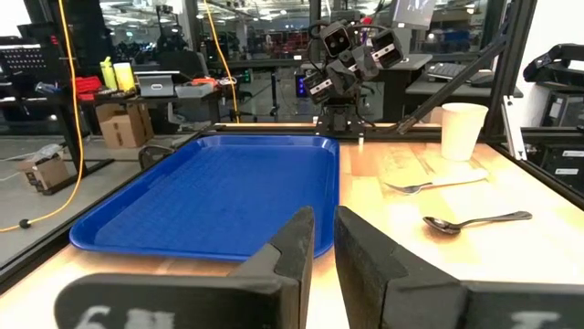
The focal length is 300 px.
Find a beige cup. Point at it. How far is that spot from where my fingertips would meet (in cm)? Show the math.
Where the fingertips would meet: at (322, 219), depth ≈ 11.0 cm
Beige cup: at (463, 114), depth ≈ 58.0 cm
Forward = object depth - fingertip depth = 58.0 - 11.0 = 47.0 cm
Right of the fingertips ≈ 32.3 cm
Down from the fingertips ≈ -12.3 cm
Distance = √(forward² + right² + down²) = √(47.0² + 32.3² + (-12.3)²) = 58.3 cm
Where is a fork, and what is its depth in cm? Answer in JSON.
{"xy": [475, 175], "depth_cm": 53.9}
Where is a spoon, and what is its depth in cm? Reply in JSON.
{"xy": [444, 227], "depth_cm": 38.3}
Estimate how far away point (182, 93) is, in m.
2.003
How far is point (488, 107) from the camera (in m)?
0.699
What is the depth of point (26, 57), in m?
1.995
